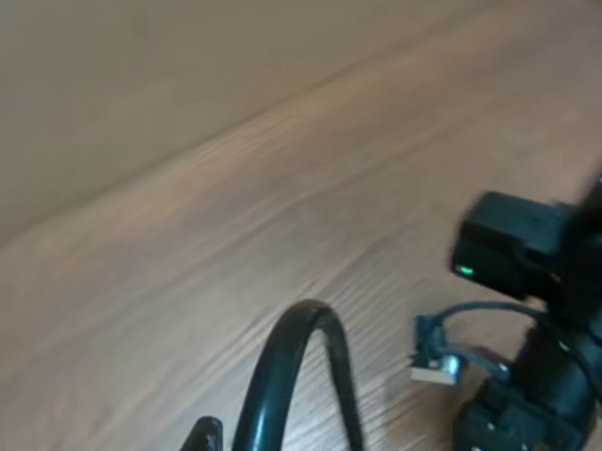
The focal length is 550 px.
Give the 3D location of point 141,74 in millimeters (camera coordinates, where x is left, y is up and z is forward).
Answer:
(175, 165, 589)

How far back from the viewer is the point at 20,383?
0.509 m

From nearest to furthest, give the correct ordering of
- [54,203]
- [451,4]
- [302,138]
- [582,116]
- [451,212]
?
[54,203] → [451,212] → [302,138] → [582,116] → [451,4]

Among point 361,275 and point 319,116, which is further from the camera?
point 319,116

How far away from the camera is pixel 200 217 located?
64.8 centimetres

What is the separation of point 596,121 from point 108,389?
0.714m

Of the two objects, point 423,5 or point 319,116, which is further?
point 423,5

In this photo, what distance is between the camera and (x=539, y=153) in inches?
29.42

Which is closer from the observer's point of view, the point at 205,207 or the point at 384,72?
the point at 205,207

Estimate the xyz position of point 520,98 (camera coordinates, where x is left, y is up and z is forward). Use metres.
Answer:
(-0.304, 0.177, 0.810)

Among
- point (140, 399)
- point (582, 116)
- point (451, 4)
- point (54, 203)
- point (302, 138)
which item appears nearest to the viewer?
point (140, 399)

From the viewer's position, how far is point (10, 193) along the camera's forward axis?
0.572 m

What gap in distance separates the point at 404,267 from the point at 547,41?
19.61 inches

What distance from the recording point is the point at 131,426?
1.622 feet

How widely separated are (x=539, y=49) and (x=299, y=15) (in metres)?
0.409

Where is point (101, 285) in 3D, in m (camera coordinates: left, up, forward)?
(0.222, -0.067, 0.582)

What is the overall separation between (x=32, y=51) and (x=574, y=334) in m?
0.501

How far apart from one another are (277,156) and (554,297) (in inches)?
16.14

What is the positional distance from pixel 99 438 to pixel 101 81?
1.182 feet

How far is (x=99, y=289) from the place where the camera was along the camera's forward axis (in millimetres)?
579

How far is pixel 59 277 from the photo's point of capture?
0.584 metres

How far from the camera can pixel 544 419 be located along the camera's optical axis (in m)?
0.354

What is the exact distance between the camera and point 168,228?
2.081 feet
